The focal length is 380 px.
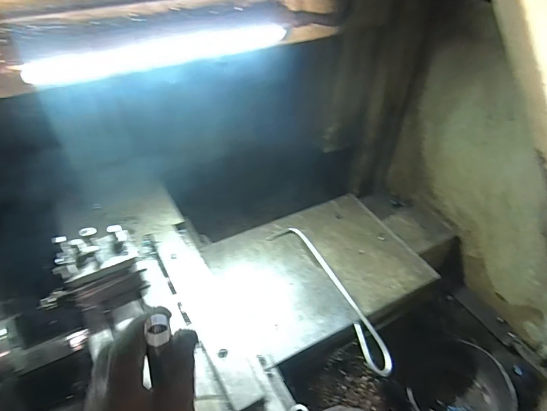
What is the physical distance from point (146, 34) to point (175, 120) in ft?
0.941

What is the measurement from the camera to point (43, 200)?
0.689 metres

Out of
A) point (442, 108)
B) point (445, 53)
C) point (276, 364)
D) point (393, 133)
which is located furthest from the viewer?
point (393, 133)

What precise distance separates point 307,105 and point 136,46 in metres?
0.478

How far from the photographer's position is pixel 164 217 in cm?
73.0

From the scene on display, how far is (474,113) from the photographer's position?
31.18 inches

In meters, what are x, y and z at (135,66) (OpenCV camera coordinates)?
(-0.207, -0.208, 0.569)

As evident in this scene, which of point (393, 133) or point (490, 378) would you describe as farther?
point (393, 133)

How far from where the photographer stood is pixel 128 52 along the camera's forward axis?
554mm

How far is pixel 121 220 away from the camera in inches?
27.75

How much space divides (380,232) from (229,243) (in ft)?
1.165

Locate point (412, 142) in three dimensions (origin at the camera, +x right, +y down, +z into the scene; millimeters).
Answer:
(358, -163, 979)

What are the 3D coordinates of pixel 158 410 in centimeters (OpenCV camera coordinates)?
(-8.1, 14.3, 26.2)

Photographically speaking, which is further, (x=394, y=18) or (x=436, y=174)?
(x=436, y=174)

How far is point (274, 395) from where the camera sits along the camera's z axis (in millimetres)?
513

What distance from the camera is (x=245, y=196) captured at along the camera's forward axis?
1.165 meters

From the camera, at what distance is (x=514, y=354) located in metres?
0.871

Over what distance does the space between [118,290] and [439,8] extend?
77.5 cm

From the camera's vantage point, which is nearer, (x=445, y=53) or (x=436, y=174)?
(x=445, y=53)

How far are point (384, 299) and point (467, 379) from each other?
1.053 ft

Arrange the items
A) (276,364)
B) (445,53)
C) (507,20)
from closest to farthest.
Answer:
(507,20) → (276,364) → (445,53)

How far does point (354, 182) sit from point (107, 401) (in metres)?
0.948

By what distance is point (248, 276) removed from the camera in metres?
0.714
